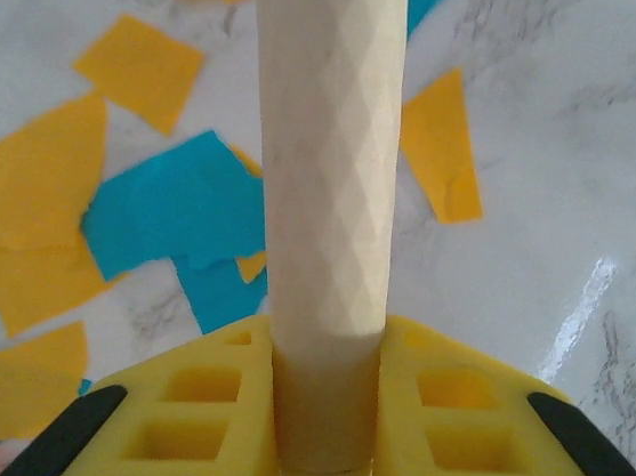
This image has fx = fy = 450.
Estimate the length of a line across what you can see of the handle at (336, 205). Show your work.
Actual size ~ 2.1 cm
Endpoints: (266, 205), (393, 205)
Size in pixels = 393 - 266 = 127 px
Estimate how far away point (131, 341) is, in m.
0.20
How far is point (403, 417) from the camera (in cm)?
6.4
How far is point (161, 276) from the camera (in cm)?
19.8
